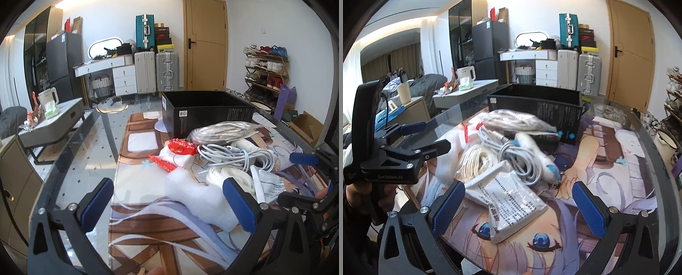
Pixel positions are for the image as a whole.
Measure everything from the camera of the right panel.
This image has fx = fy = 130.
Does the open black box at pixel (x=533, y=108) lie farther from the camera than the white printed pouch at pixel (x=512, y=202)? Reply YES or NO. YES
camera to the surface at (x=557, y=67) distance pls
Report lengths in centimetres. roughly 158.7 cm
Need to know how much deeper the surface at (x=512, y=41) is than the surface at (x=590, y=53). Report lengths in centimetres. roughly 63.4 cm
is the camera less than 18 cm away from the surface at (x=580, y=128)
Reply YES or NO. NO
